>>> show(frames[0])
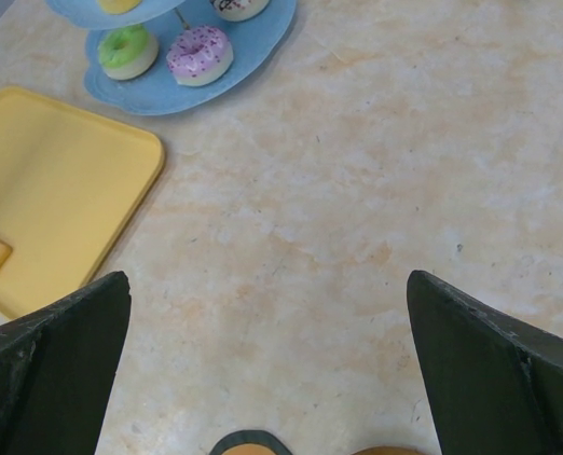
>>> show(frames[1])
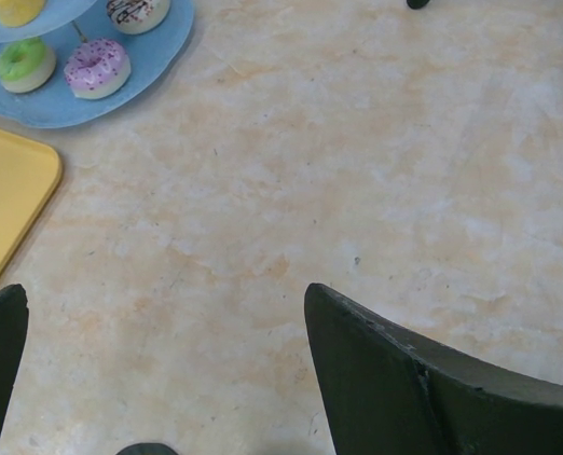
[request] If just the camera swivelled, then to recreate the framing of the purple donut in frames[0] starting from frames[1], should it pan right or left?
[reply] left
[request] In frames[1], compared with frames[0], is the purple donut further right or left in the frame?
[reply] left
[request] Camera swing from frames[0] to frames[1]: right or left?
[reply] right
